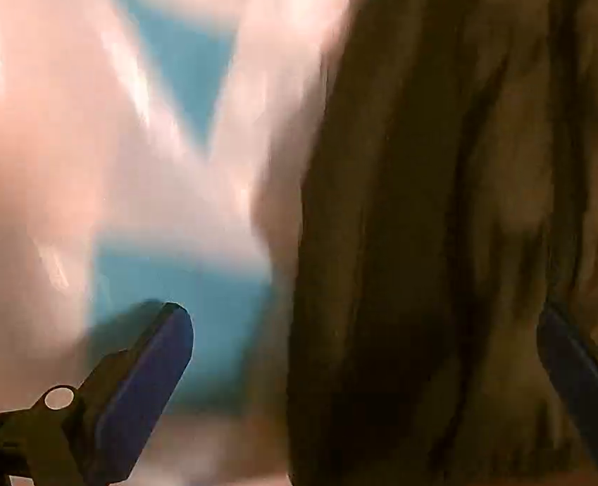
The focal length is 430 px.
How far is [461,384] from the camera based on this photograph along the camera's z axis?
0.456 ft

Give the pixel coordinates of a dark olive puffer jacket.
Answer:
[513,122]

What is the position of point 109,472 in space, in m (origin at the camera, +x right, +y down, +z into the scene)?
(-0.037, 0.044, 0.069)

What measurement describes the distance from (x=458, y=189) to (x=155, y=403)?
12.4 cm

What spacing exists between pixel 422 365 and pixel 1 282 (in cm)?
13.3

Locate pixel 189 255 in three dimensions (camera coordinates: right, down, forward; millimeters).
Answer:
(-33, 4, 126)

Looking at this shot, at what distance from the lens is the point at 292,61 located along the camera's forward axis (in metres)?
0.152

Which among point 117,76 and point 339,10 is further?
point 339,10

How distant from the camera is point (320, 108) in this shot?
157 mm

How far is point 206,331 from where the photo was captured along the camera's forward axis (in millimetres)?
129

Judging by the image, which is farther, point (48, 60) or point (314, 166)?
point (314, 166)

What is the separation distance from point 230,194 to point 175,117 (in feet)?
0.097

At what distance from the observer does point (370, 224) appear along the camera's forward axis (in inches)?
5.87

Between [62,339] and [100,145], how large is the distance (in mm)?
55

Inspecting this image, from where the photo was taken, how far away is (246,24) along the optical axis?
14.4cm

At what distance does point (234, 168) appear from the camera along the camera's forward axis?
13.6 cm

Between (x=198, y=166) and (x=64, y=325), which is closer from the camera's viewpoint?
(x=64, y=325)

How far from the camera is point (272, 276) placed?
0.141 m
